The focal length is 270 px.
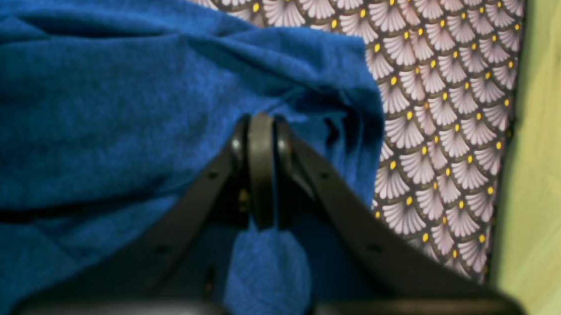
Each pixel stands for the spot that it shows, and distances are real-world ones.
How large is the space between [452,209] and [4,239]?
282mm

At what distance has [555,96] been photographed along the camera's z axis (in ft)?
0.878

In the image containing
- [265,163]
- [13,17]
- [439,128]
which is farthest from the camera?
[439,128]

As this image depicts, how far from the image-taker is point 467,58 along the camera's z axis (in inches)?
9.55

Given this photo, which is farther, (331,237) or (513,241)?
(513,241)

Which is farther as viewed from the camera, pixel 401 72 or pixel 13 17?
pixel 401 72

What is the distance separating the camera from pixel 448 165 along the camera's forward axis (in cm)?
22.5

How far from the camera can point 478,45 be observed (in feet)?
0.813

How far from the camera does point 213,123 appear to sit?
15.3cm

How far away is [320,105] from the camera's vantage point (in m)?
0.178

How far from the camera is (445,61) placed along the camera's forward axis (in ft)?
0.765

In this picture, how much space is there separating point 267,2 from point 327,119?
0.089 metres

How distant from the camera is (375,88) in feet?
0.509

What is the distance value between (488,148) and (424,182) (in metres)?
0.080

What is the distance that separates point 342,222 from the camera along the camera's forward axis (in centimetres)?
6.5

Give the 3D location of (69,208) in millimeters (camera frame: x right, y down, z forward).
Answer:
(-101, 25, 126)

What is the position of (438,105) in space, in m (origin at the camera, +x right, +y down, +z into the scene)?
(0.128, -0.043, 0.226)

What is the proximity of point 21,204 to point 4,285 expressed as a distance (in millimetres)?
42

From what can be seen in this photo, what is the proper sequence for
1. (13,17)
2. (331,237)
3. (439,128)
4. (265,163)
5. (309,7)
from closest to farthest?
(331,237), (265,163), (13,17), (309,7), (439,128)

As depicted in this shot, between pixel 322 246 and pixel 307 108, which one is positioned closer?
pixel 322 246

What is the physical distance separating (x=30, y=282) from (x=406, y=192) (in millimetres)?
231

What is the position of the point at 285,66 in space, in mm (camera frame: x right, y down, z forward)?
(3, -51, 154)

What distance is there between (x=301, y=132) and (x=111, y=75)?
4.41 inches
